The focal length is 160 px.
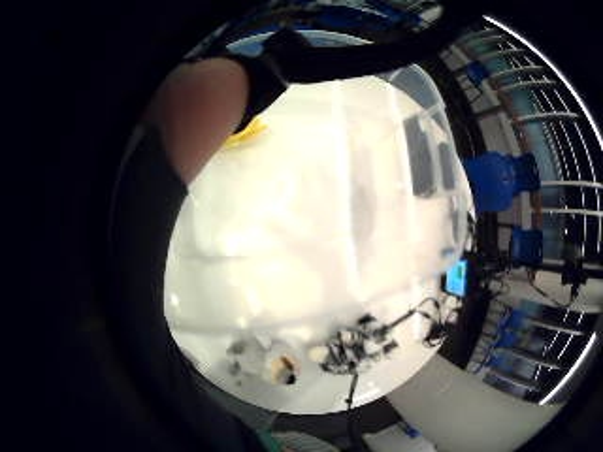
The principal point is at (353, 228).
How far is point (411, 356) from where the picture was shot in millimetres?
345

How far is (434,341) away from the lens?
374 mm
